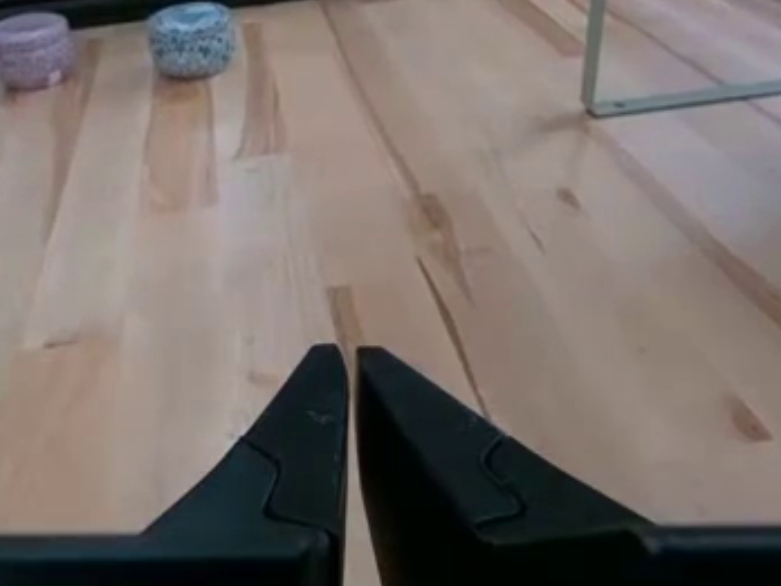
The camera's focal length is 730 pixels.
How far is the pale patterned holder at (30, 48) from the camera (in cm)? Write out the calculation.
True size ≈ 5.3 cm
Opposite edges: (21, 17), (39, 89)
Size in pixels = √((39 − 21)² + (89 − 17)²) = 74 px
Distance from the camera = focal length × true size ÷ size in pixels = 730 × 5.3 ÷ 74 = 52.3 cm
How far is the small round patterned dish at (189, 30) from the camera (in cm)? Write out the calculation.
True size ≈ 5.8 cm
Opposite edges: (152, 46), (234, 34)
Size in pixels = √((234 − 152)² + (46 − 34)²) = 83 px
Distance from the camera = focal length × true size ÷ size in pixels = 730 × 5.8 ÷ 83 = 51.0 cm
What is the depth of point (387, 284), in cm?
31.8
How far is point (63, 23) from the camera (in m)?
0.533
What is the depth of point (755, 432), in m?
0.238
